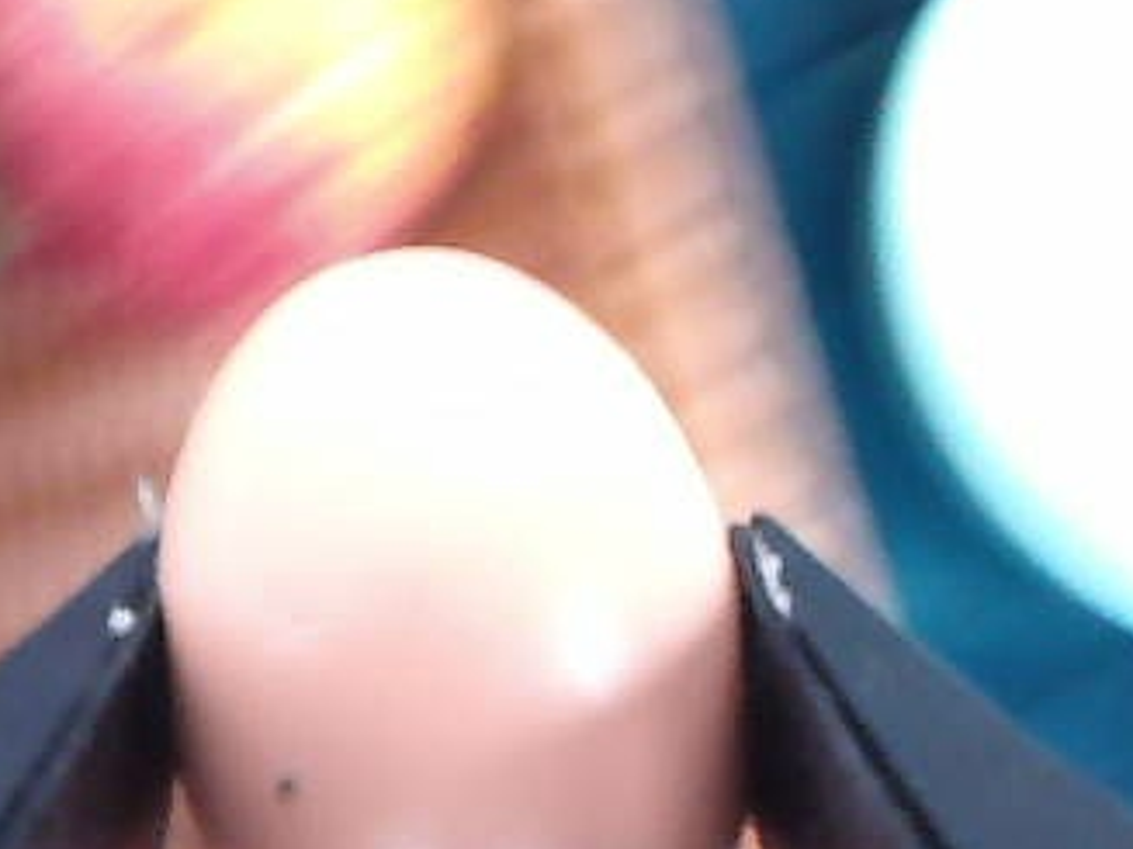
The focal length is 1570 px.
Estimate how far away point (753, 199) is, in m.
0.298
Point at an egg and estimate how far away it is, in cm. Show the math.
Position in the image: (448, 594)
Opposite edges: (176, 646), (737, 631)
Size in pixels = √((737 − 176)² + (646 − 631)²) = 561 px
Physical size ≈ 3.9 cm
Depth = focal length × physical size ÷ size in pixels = 1570 × 3.9 ÷ 561 = 10.9 cm
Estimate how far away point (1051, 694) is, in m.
0.286
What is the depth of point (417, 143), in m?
0.235
